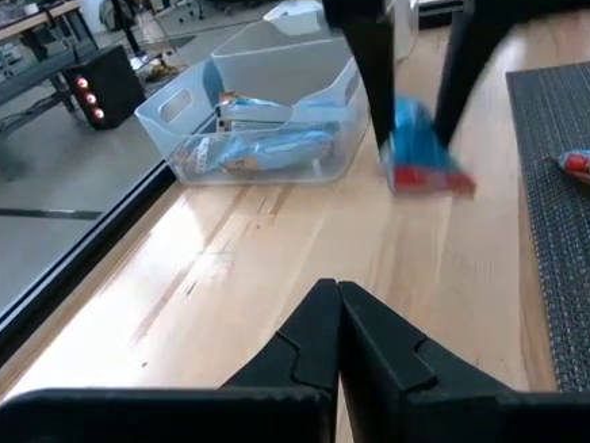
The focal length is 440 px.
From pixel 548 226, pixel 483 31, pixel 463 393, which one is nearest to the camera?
pixel 463 393

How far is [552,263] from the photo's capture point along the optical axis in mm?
241

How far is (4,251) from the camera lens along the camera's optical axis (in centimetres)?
218.8

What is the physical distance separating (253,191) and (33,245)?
215.5cm

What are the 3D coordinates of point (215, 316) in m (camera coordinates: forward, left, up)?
(0.283, 0.051, -0.061)

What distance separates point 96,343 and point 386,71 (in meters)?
0.25

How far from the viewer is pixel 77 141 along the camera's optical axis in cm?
315.8

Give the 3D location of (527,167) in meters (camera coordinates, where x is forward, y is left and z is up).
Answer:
(0.314, -0.169, 0.039)

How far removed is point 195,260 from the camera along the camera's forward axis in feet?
1.10

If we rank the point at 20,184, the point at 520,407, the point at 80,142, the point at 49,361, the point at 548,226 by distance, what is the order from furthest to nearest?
the point at 80,142 > the point at 20,184 > the point at 49,361 > the point at 548,226 > the point at 520,407

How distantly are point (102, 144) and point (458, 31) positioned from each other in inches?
124.34

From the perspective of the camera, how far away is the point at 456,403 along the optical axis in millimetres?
45

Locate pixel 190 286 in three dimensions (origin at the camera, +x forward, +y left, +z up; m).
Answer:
(0.313, 0.074, -0.046)

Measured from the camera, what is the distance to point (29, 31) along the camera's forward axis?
9.289 feet

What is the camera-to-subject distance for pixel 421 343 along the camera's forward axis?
0.07 metres

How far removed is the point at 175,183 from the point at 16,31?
2624 mm

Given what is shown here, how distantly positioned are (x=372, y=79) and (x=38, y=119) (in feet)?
13.96

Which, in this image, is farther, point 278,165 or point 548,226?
point 278,165

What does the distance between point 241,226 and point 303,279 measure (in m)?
0.09

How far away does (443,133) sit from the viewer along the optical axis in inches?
8.21

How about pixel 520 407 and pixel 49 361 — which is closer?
pixel 520 407

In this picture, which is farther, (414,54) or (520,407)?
(414,54)

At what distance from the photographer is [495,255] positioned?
0.846ft
